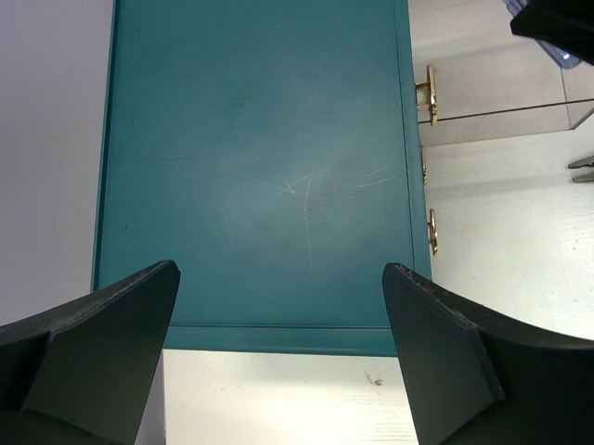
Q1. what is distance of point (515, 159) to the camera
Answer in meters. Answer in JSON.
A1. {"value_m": 0.400}

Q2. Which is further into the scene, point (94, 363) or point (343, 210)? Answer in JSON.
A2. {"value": "point (343, 210)"}

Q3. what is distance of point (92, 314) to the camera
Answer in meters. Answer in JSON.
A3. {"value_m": 0.088}

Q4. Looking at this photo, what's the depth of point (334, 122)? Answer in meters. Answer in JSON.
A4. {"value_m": 0.226}

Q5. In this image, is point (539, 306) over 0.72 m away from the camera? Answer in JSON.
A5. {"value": false}

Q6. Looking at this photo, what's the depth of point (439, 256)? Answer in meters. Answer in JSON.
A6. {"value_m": 0.409}

